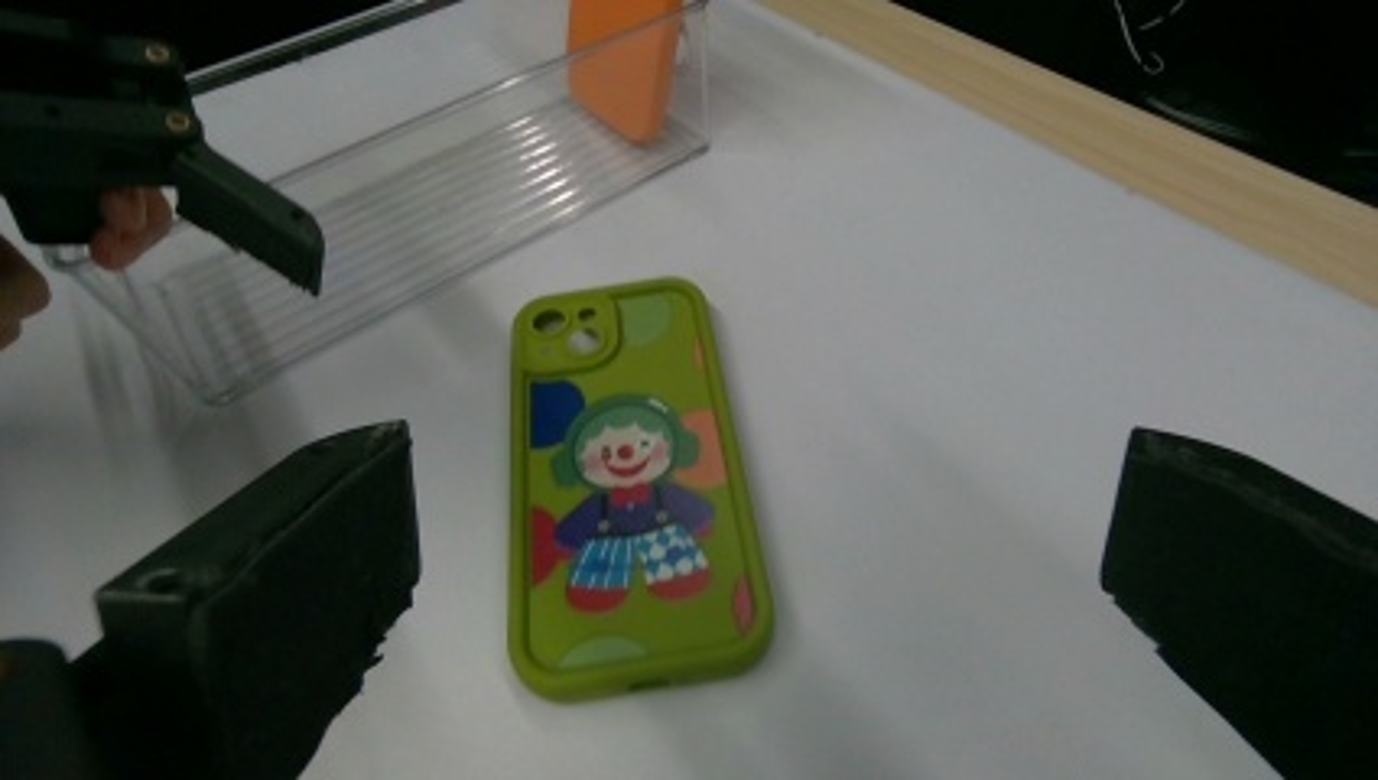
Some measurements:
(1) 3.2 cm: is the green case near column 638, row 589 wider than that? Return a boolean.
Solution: True
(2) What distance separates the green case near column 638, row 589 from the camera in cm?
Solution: It's 20.4 cm away.
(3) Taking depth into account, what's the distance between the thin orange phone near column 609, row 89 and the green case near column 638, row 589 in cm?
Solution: It comes to 25.8 cm.
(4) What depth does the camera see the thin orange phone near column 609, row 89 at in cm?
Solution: It's 35.4 cm away.
